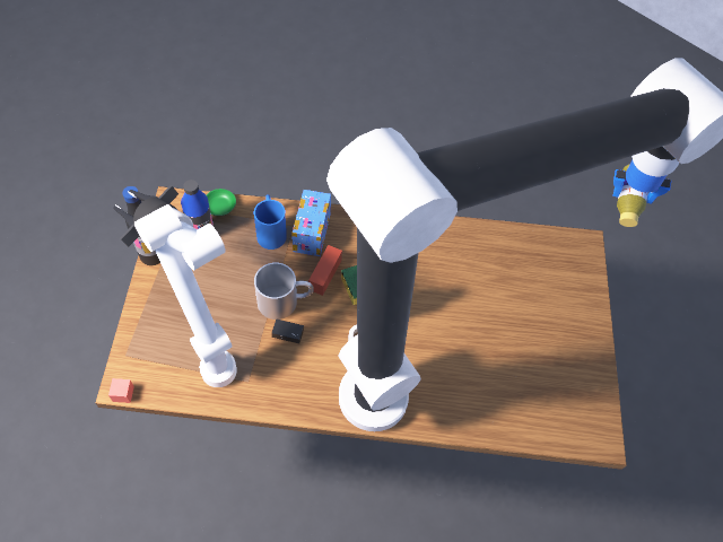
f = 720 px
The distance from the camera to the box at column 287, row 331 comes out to 1.48 m.
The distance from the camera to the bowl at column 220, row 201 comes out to 1.66 m.
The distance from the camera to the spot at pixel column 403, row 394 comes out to 1.32 m.
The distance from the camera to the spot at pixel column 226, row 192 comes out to 1.66 m.
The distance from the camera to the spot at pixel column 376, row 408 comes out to 1.29 m.
